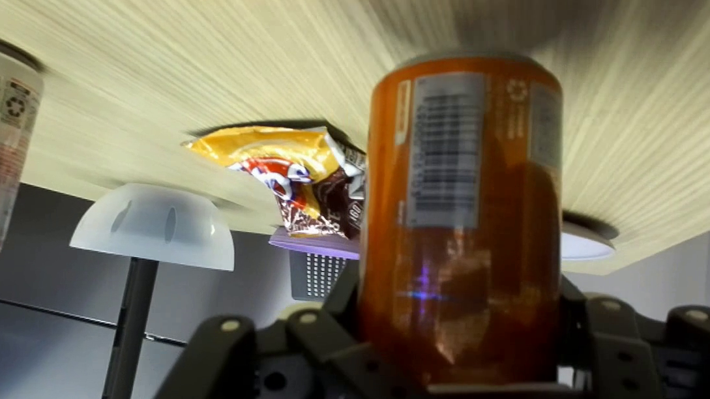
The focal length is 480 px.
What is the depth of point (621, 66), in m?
0.147
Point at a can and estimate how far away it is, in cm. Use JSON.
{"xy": [459, 296], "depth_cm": 11.7}
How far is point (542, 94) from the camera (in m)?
0.123
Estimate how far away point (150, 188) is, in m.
0.536
